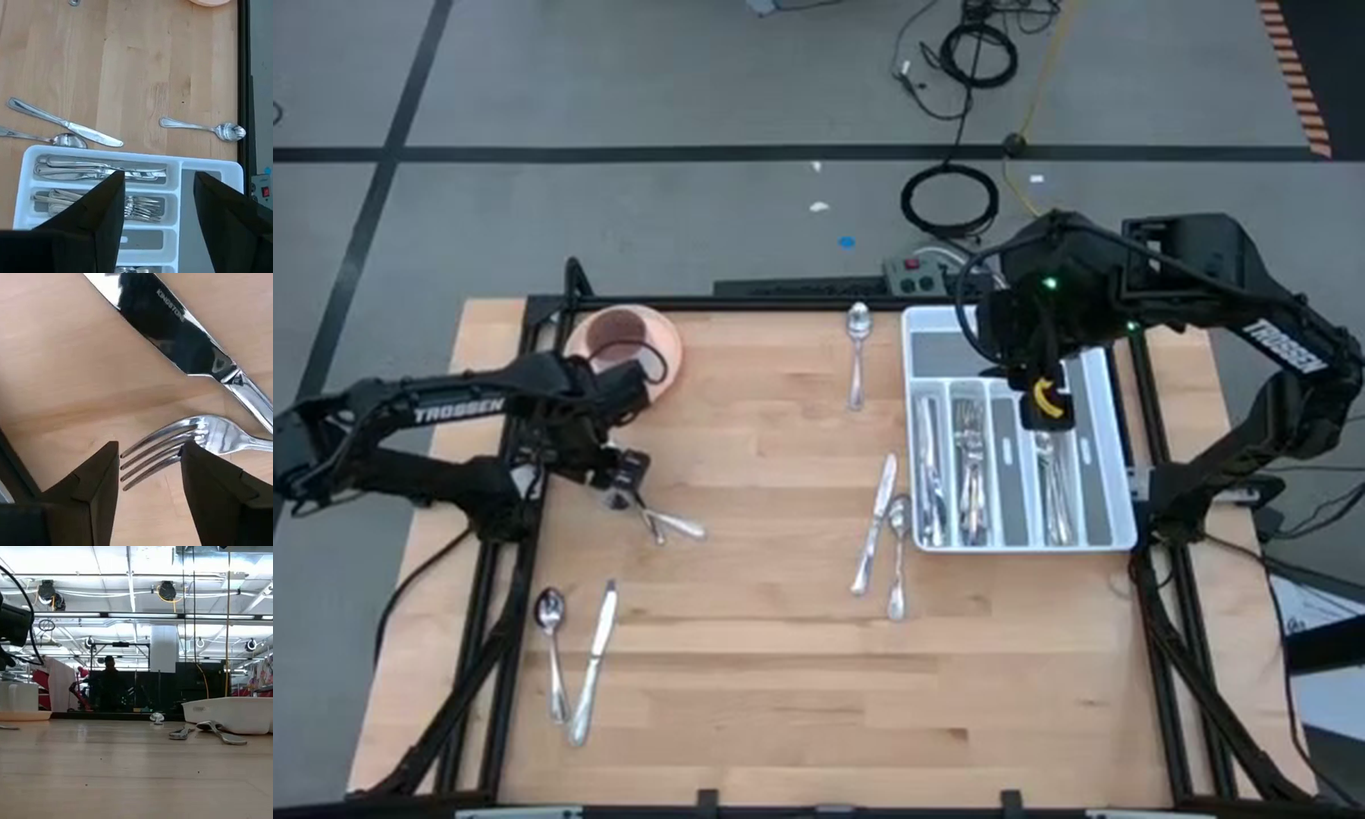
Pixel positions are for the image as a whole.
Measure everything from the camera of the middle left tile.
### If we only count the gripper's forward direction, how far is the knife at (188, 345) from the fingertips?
16 mm in the pointing direction.

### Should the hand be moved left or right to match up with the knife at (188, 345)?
I'd say right.

